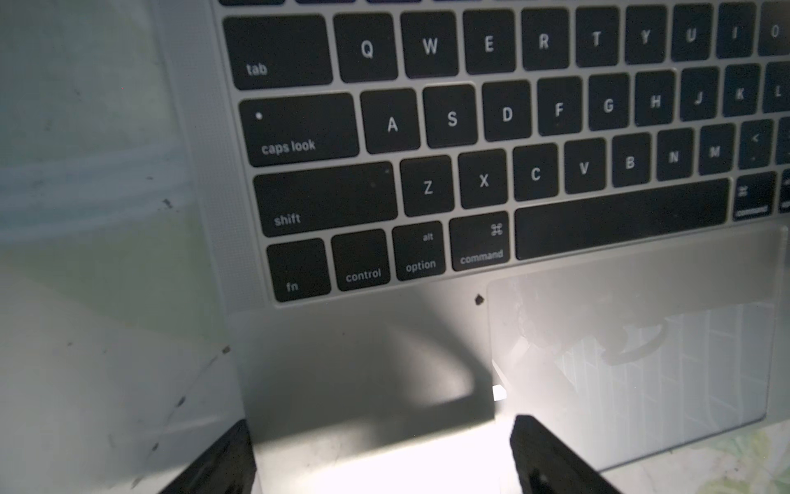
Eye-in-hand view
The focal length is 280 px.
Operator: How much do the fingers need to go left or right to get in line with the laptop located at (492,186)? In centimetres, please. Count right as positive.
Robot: +3.5
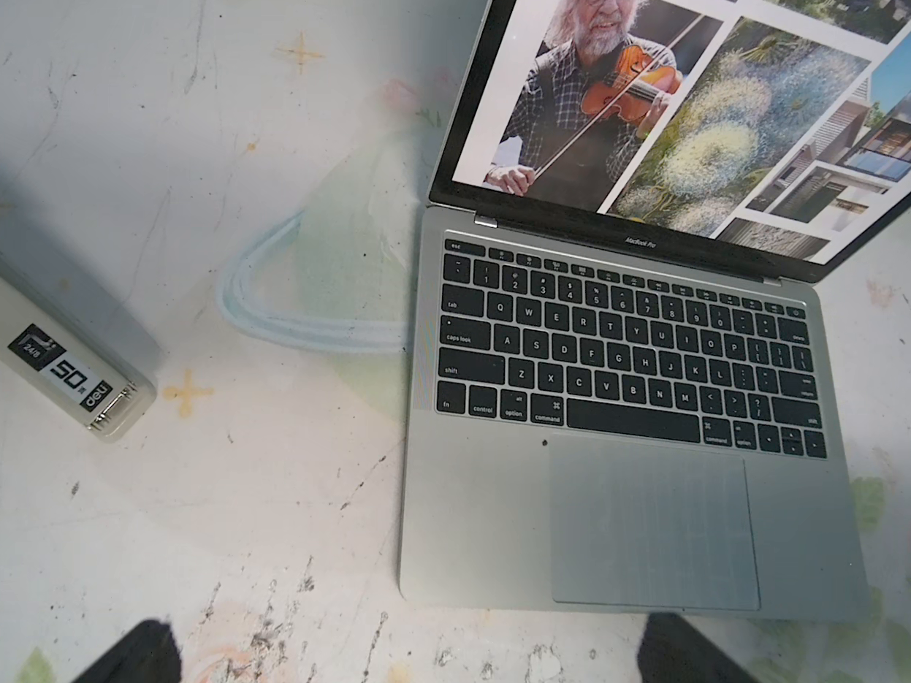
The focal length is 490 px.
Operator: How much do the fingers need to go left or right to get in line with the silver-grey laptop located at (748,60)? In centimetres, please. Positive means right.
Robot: +16.5
